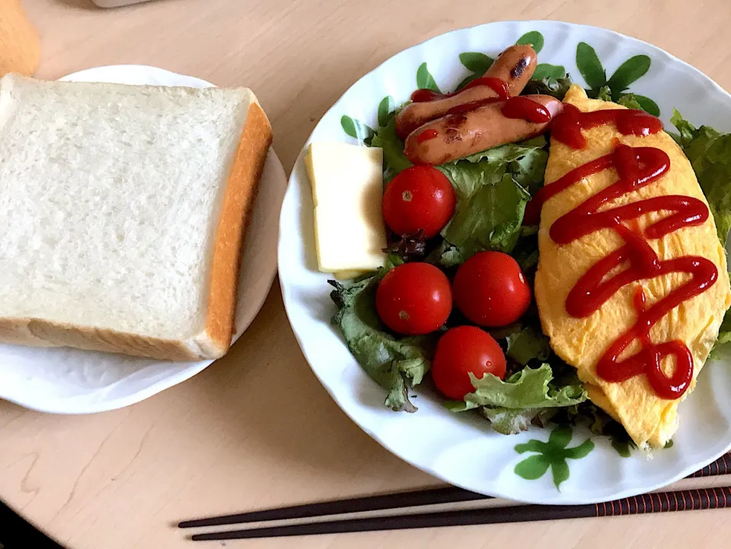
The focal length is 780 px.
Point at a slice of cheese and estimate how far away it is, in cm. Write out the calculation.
Pixel: (347, 205)
Edge pixels: (339, 142), (353, 269)
Size in pixels = √((353 - 339)² + (269 - 142)²) = 128 px
True size ≈ 5.5 cm
Distance = focal length · true size / size in pixels = 780 · 5.5 / 128 = 33.5 cm
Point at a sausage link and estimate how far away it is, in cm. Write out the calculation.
Pixel: (474, 132)
Edge pixels: (403, 150), (562, 109)
Size in pixels = √((562 - 403)² + (150 - 109)²) = 164 px
True size ≈ 7.2 cm
Distance = focal length · true size / size in pixels = 780 · 7.2 / 164 = 34.2 cm
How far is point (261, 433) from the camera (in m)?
0.327
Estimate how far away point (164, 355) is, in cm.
33.0
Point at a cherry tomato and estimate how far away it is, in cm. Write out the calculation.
Pixel: (419, 201)
Edge pixels: (385, 221), (450, 183)
Size in pixels = √((450 - 385)² + (221 - 183)²) = 75 px
True size ≈ 3.2 cm
Distance = focal length · true size / size in pixels = 780 · 3.2 / 75 = 33.3 cm
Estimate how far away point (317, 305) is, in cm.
32.6
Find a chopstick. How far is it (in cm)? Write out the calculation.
Pixel: (345, 507)
Edge pixels: (178, 525), (486, 496)
Size in pixels = √((486 - 178)² + (525 - 496)²) = 309 px
True size ≈ 12.5 cm
Distance = focal length · true size / size in pixels = 780 · 12.5 / 309 = 31.6 cm
